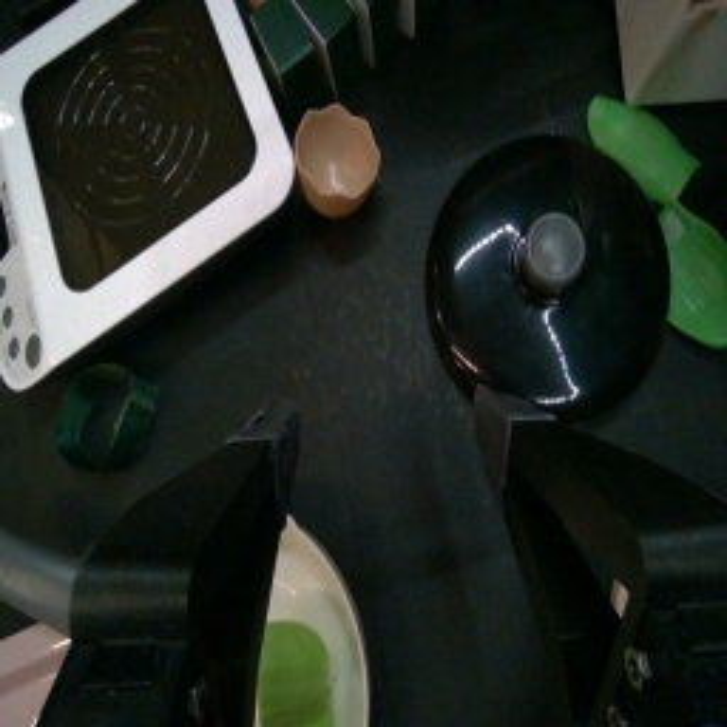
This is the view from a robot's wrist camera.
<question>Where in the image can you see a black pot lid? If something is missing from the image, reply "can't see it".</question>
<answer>555,271</answer>
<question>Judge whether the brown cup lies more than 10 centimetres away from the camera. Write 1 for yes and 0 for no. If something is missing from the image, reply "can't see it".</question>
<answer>1.</answer>
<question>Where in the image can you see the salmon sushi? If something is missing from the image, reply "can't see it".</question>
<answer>can't see it</answer>
